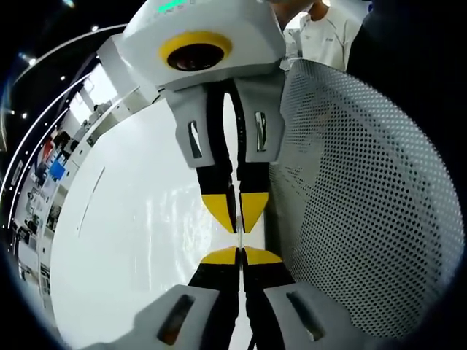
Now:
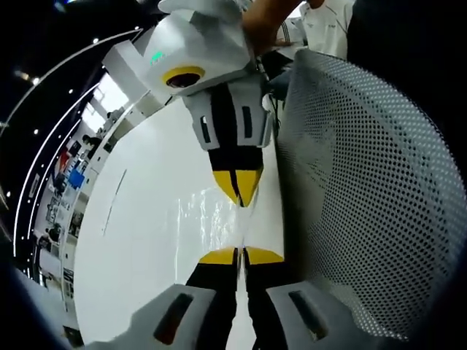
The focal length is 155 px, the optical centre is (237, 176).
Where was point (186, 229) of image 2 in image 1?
[162, 233]
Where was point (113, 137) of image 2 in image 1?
[97, 131]
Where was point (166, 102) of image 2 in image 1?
[153, 100]
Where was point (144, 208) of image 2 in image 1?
[121, 208]
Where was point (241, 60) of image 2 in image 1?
moved
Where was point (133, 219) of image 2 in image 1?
[110, 219]
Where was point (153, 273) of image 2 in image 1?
[128, 276]
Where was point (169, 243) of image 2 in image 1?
[145, 246]
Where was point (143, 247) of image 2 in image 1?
[118, 248]
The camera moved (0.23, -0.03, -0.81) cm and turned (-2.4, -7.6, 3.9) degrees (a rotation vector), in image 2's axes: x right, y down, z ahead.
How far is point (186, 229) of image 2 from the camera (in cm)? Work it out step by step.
Match in image 1: (162, 233)
Lens distortion: too large to triangulate
Depth by eye ≈ 24.6 cm
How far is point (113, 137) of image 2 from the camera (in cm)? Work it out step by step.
Match in image 1: (97, 131)
Lens distortion: too large to triangulate
Depth by eye ≈ 217.0 cm
